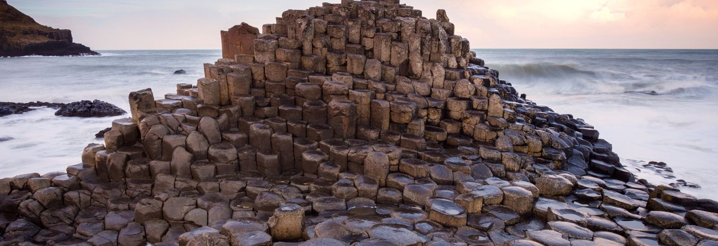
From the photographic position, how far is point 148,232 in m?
6.04

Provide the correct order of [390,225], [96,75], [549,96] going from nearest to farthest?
[390,225]
[549,96]
[96,75]

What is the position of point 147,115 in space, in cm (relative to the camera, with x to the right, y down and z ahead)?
(-405, -15, 732)

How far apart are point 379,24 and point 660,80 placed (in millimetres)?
31529

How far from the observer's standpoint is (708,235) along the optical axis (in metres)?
4.68

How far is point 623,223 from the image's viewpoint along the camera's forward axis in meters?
5.40

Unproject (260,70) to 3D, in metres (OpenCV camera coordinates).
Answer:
(-2.09, -1.12, 8.20)

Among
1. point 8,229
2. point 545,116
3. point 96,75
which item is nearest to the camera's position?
point 8,229

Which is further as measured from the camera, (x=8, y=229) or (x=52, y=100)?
(x=52, y=100)

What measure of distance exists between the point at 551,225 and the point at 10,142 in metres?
15.3

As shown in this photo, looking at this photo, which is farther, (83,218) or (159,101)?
(159,101)

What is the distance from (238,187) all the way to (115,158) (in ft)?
7.70

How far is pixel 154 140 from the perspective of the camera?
22.8 feet

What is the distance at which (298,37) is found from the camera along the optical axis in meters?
8.53

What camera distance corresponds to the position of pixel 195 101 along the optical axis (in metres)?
7.68

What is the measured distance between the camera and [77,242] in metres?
5.81

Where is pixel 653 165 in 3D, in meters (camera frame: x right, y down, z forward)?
(8.02, 1.15, 10.57)

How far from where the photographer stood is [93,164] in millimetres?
7020

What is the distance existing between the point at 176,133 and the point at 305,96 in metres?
2.54

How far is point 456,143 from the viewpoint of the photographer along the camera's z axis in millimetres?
7789

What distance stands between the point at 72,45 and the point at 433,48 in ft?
264

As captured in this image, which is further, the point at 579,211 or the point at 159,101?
the point at 159,101

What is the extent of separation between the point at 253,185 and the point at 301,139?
1320mm
